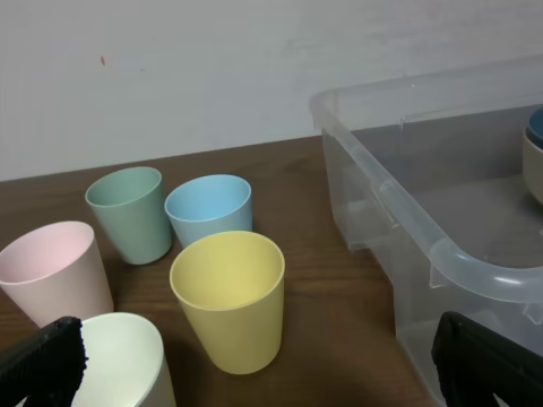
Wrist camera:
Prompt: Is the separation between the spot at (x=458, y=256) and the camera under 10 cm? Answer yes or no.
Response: no

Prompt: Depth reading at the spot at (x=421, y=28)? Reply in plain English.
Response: From where the picture was taken, the spot at (x=421, y=28) is about 52.3 cm away.

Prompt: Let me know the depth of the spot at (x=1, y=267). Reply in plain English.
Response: The camera sees the spot at (x=1, y=267) at a depth of 27.5 cm.

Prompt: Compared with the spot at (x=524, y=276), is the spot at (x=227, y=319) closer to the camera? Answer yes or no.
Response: no

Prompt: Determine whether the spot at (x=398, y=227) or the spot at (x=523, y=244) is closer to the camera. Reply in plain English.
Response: Measured from the camera, the closer of the spot at (x=398, y=227) and the spot at (x=523, y=244) is the spot at (x=398, y=227).

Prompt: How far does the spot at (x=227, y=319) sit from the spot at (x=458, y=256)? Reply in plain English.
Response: Going straight from the spot at (x=458, y=256) to the spot at (x=227, y=319) covers 13.0 cm.

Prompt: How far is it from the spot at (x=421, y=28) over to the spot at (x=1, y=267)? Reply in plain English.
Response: The 3D distance between the spot at (x=421, y=28) and the spot at (x=1, y=267) comes to 57.1 cm.

